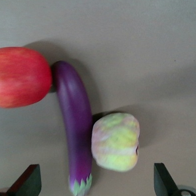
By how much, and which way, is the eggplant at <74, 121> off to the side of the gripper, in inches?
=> Left: 1.4in.
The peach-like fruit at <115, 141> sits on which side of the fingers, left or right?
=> Right.
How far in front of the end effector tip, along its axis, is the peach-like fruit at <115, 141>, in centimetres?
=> 7.6cm.
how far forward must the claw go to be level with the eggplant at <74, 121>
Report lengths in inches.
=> 3.7in.
